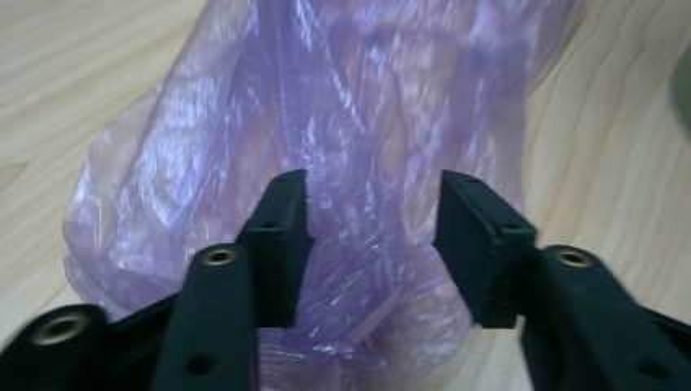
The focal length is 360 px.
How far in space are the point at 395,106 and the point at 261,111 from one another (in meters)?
0.065

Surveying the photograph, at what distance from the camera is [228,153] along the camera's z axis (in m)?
0.162

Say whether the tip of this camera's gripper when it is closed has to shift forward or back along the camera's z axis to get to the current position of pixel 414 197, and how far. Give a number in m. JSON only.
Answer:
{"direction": "forward", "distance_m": 0.029}

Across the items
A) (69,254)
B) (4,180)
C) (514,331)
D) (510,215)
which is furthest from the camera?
(4,180)

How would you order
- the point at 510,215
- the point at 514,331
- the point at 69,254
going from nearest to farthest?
the point at 510,215, the point at 514,331, the point at 69,254

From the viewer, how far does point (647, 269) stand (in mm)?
129

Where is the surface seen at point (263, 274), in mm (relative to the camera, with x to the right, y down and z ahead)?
(-18, 17, 78)

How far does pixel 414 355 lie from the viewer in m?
0.116

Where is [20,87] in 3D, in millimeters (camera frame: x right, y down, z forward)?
(-180, -60, 195)

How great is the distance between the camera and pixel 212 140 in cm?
16.7

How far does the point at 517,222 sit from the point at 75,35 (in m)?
0.273

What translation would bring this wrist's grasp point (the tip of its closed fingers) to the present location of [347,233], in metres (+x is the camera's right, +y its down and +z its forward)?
(-0.009, 0.012, 0.016)

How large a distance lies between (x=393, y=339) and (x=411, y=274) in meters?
0.023

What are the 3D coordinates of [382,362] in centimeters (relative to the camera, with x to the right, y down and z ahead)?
(1.2, 5.4, 11.5)

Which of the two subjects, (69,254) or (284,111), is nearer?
(69,254)

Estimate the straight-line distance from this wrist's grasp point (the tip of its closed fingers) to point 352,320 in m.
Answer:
0.042

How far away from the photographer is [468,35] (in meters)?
0.194

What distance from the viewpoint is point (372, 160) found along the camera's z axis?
0.497 ft

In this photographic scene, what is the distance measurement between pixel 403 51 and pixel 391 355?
0.151 m

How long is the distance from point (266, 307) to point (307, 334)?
1.54 inches

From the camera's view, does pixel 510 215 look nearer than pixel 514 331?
Yes

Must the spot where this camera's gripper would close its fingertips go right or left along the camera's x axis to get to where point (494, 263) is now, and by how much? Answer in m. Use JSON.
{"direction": "right", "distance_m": 0.022}

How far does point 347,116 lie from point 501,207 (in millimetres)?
101

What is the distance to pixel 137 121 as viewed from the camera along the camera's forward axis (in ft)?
0.580

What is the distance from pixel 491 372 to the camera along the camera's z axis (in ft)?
0.369

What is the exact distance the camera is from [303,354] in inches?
4.17

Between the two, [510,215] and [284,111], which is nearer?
[510,215]
